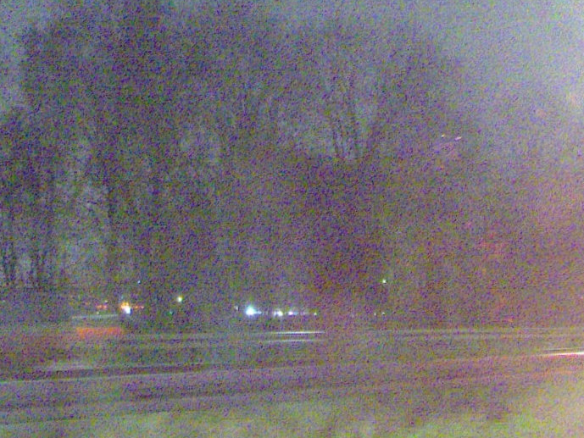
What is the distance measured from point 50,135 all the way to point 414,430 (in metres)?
17.5

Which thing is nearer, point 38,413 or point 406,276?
point 38,413

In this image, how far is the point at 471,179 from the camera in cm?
2807

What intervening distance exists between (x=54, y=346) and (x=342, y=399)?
6418 mm

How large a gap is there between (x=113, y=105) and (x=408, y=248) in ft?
34.0

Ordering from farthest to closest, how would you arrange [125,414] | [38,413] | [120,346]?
[120,346]
[125,414]
[38,413]

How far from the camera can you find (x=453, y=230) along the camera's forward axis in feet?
98.3

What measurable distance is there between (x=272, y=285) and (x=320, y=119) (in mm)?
5364

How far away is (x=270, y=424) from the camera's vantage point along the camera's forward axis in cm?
734

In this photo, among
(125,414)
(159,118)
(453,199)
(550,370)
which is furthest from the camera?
(453,199)

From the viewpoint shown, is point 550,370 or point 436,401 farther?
point 550,370

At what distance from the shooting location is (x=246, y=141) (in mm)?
25616

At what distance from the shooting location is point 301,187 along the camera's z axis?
30.3 meters

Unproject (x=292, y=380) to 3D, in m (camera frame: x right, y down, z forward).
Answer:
(-0.01, 1.42, 7.63)

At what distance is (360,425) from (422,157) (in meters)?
19.6

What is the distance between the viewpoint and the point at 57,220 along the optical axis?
24.1 metres

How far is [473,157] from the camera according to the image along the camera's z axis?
89.7 ft

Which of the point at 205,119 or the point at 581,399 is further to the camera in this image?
the point at 205,119

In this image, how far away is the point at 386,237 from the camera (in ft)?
92.6

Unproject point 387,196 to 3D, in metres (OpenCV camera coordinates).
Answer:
(3.07, -0.70, 28.52)

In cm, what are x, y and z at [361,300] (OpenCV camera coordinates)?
(247, 288, 3126)

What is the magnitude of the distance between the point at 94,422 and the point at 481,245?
82.1 ft

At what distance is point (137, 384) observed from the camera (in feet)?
21.6
